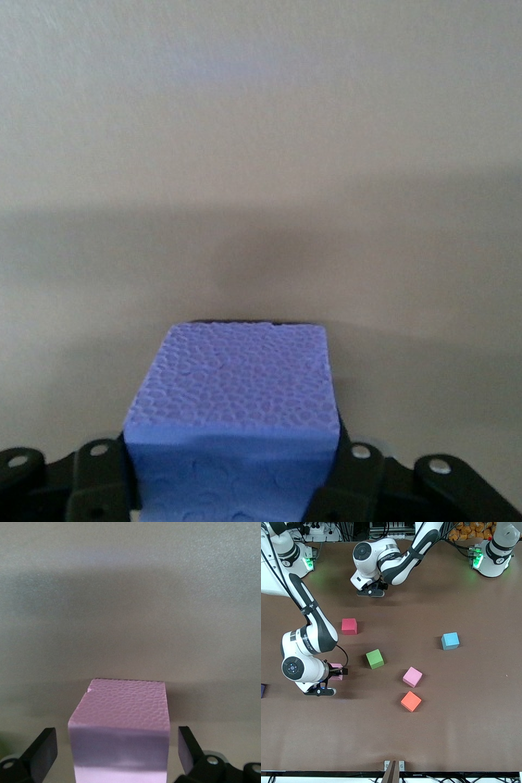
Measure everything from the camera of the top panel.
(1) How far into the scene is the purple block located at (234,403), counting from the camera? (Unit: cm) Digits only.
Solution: 11.4
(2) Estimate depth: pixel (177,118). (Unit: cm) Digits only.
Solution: 14.4
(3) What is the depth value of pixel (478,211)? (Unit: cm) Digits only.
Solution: 14.8
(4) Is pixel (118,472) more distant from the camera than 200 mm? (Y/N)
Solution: N
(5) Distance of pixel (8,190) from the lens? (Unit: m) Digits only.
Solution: 0.157
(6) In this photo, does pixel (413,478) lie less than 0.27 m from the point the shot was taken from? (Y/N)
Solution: Y
